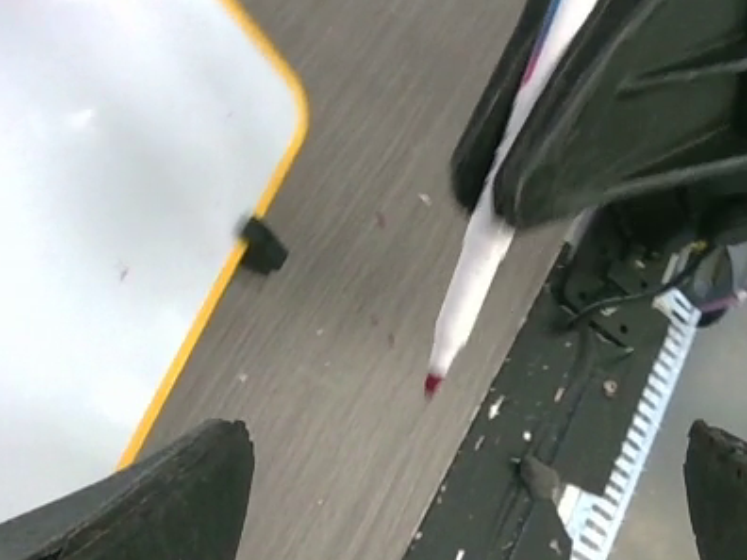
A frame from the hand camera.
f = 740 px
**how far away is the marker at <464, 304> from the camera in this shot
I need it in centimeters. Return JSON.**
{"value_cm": 16.4}

